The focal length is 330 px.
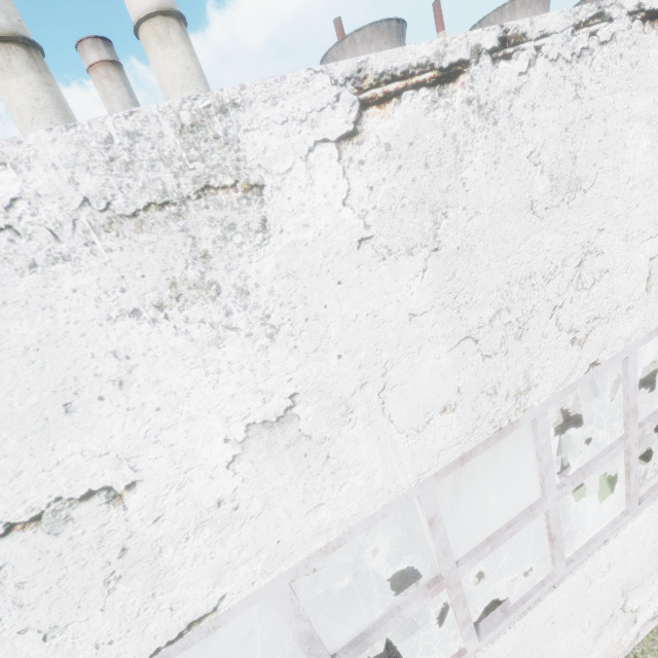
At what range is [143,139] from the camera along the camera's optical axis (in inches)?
58.4

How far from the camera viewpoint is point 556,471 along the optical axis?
7.75m

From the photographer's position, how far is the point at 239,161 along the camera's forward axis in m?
1.64

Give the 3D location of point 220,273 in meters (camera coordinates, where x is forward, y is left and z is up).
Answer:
(1.72, 0.57, 0.29)

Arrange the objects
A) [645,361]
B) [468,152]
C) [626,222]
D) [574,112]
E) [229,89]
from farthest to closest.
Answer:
1. [645,361]
2. [626,222]
3. [574,112]
4. [468,152]
5. [229,89]

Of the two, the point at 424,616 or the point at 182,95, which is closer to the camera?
the point at 424,616

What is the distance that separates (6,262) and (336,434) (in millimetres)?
1907

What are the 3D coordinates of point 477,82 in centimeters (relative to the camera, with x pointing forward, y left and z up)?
(203, -92, 152)

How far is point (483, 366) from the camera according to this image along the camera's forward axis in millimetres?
2564

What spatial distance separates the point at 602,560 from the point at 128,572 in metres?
5.14

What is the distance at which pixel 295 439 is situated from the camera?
2092 mm

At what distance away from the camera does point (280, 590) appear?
2.34m

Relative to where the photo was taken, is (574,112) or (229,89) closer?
(229,89)

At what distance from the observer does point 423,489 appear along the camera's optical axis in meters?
2.66

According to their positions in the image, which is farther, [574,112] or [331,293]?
[574,112]

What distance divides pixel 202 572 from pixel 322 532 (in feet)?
2.62

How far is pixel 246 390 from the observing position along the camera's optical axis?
1.91 metres

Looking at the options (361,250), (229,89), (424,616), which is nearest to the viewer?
(229,89)

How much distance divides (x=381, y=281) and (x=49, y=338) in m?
1.75

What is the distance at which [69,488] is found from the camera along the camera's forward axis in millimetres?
1675

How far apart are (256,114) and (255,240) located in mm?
601

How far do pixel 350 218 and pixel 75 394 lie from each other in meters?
1.69

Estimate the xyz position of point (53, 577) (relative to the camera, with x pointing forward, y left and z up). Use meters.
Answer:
(1.74, 1.45, -1.31)
